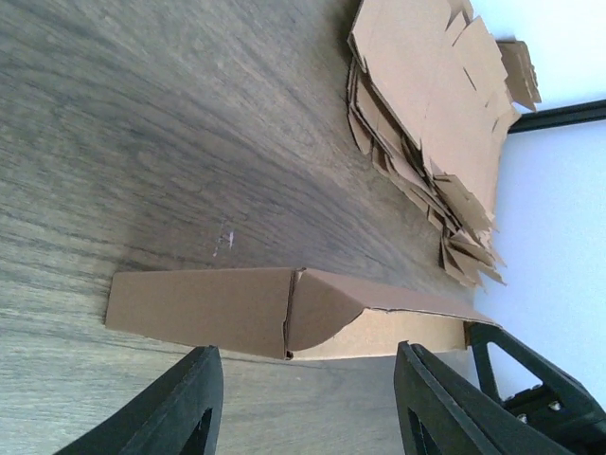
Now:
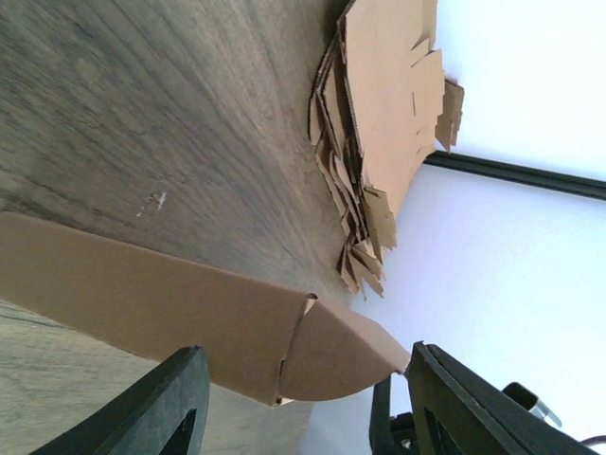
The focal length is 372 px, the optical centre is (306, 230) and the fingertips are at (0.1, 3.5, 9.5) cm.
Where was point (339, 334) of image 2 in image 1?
[322, 291]
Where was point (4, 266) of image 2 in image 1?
[121, 308]
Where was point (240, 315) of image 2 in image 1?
[251, 296]
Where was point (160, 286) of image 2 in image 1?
[204, 292]
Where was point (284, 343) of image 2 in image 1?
[283, 309]
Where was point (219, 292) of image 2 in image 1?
[238, 284]
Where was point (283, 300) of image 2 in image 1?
[278, 276]
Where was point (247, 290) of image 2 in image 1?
[255, 277]
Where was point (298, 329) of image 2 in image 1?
[293, 296]
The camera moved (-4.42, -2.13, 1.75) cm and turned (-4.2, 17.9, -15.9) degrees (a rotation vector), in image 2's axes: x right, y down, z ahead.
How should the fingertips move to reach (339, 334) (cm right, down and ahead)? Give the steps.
Match in image 1: (322, 291)
Lens distortion: small
With the camera's turn undone = (322, 291) rotated by (4.2, -17.9, 15.9) degrees = (191, 251)
Disparity in x = 191 - 339 = -148 px
Pixels from centre = 191 - 306 = -115 px
Depth = (focal length * move right - pixels from centre * move ahead) / disparity = (372 * (-4.42) - (-115) * 1.75) / (-148) = (-1644.24 - (-201.25)) / (-148) = -1442.99 / (-148) = 9.7 cm
Right of the camera = (x - centre x) * depth / focal length = (339 - 306) * 9.7 / 372 = 0.9 cm
Down from the camera = (y - centre y) * depth / focal length = (334 - 230) * 9.7 / 372 = 2.7 cm
From the fingertips = (right, down, depth) - fingertips = (0.9, 2.7, 9.7) - (0.1, 3.5, 9.5) = (0.8, -0.8, 0.2) cm
Between the fingers? maybe
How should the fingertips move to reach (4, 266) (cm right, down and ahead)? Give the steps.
Match in image 1: (121, 308)
Lens distortion: small
With the camera's turn undone = (121, 308) rotated by (4.2, -17.9, 15.9) degrees = (-69, 211)
Disparity in x = -69 - 4 = -73 px
Pixels from centre = -69 - 306 = -375 px
Depth = (focal length * move right - pixels from centre * move ahead) / disparity = (372 * (-4.42) - (-375) * 1.75) / (-73) = (-1644.24 - (-656.25)) / (-73) = -987.99 / (-73) = 13.5 cm
Right of the camera = (x - centre x) * depth / focal length = (4 - 306) * 13.5 / 372 = -11.0 cm
Down from the camera = (y - centre y) * depth / focal length = (266 - 230) * 13.5 / 372 = 1.3 cm
From the fingertips = (right, down, depth) - fingertips = (-11.0, 1.3, 13.5) - (0.1, 3.5, 9.5) = (-11.1, -2.2, 4.0) cm
Between the fingers? no
